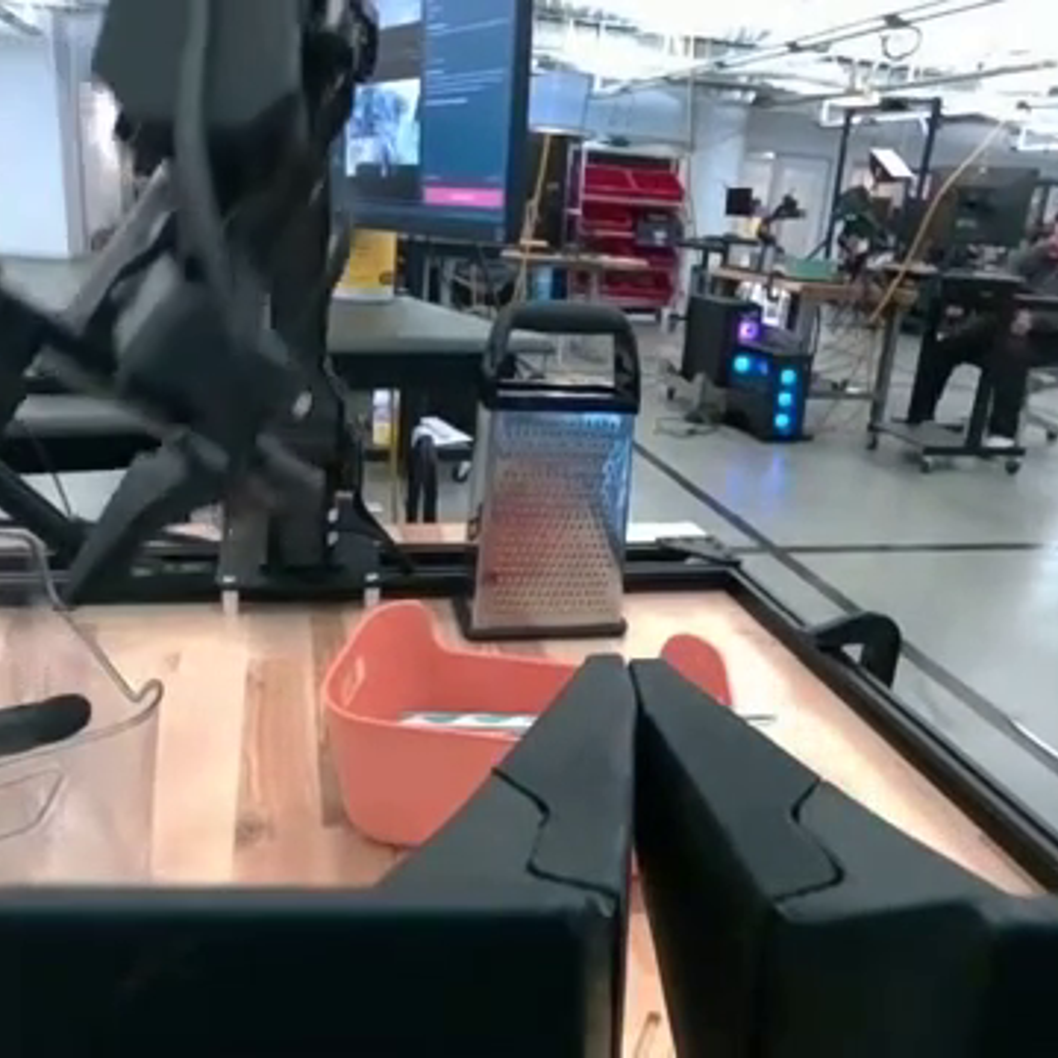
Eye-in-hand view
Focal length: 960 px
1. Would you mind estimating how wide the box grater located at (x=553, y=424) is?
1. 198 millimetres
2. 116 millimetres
2
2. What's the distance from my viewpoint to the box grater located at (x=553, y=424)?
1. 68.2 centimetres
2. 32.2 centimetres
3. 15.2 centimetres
1
